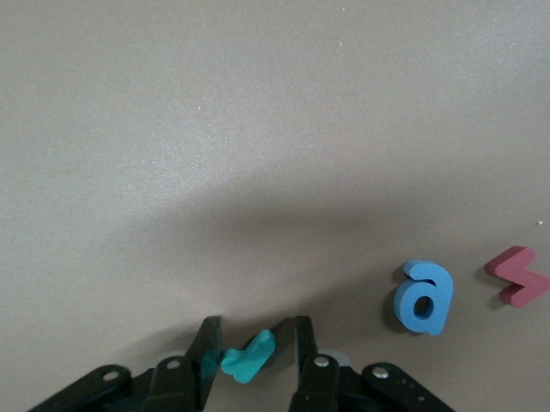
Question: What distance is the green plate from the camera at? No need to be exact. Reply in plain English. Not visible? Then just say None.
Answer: None

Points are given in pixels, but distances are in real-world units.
Question: Between pixel (351, 106) and pixel (302, 299), how far is it? No need to be exact. Reply in plain English.
Answer: The straight-line distance between pixel (302, 299) and pixel (351, 106) is 4 in.

